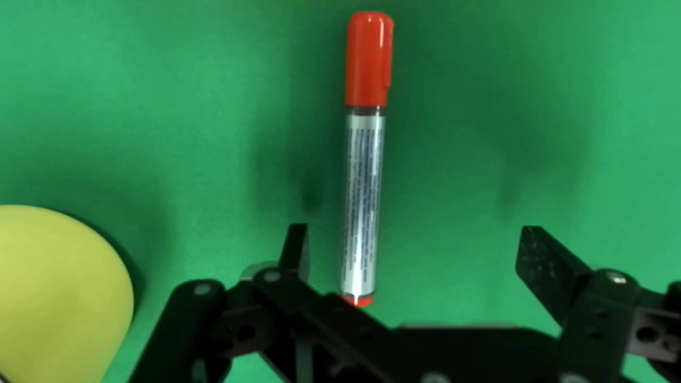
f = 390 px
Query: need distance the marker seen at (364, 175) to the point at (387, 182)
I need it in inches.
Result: I get 0.8 inches.
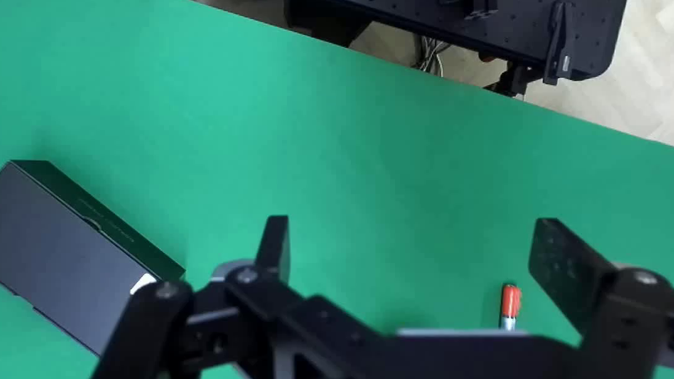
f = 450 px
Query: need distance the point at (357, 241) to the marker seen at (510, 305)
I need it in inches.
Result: I get 8.3 inches.
